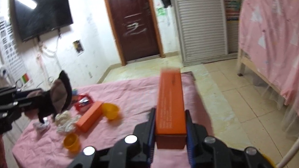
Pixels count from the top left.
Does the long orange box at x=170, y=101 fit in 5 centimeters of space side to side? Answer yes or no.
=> yes
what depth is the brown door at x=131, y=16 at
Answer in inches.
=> 93.9 inches
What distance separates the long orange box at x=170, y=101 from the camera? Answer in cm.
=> 11.6 centimeters
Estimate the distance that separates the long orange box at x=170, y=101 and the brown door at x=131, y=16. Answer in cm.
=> 270.5 centimeters
